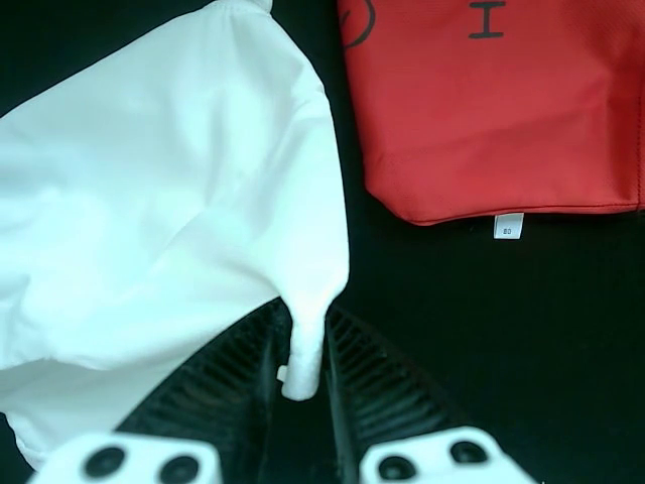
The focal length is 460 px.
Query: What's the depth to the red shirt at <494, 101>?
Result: about 22 cm
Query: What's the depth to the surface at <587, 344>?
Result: about 26 cm
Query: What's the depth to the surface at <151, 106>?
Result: about 21 cm
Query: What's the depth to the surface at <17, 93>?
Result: about 23 cm
